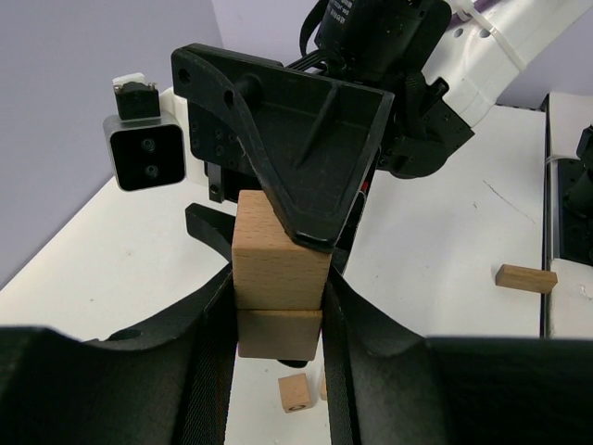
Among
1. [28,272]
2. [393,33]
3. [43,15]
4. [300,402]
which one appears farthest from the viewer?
[28,272]

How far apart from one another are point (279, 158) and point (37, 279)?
0.557 m

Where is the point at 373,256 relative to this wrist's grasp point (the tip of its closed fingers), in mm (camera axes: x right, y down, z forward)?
(114, 26, 352)

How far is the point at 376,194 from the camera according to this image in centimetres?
57.1

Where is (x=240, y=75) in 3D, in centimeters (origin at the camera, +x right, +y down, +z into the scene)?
(-2.3, -6.2, 15.0)

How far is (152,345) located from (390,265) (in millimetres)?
453

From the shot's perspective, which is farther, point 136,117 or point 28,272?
point 28,272

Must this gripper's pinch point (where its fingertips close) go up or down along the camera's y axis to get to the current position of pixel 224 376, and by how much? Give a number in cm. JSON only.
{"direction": "down", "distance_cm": 2.8}

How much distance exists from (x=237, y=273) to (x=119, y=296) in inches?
17.83

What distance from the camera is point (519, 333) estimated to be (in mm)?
417

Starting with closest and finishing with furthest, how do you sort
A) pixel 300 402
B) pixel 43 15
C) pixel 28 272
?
pixel 300 402 < pixel 43 15 < pixel 28 272

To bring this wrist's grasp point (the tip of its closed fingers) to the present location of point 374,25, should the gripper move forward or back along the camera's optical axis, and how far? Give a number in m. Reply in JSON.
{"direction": "forward", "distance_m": 0.051}

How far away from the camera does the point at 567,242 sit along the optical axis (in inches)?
18.61

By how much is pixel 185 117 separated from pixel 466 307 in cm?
39.6

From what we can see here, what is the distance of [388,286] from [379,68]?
316 millimetres

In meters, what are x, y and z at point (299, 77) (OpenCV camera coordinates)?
(0.002, -0.061, 0.149)

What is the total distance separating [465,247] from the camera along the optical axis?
19.51 inches

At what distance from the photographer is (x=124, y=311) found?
0.484 m

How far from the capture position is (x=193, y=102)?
16.6 centimetres

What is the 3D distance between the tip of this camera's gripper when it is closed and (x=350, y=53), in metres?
0.140

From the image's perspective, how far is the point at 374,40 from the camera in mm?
205

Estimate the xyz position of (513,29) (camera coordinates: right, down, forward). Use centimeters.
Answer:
(13.9, -12.5, 22.8)

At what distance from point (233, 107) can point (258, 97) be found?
14 mm

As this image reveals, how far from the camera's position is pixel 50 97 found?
0.522m

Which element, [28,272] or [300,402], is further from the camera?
[28,272]

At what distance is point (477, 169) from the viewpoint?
0.585m

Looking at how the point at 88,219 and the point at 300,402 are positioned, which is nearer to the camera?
the point at 300,402
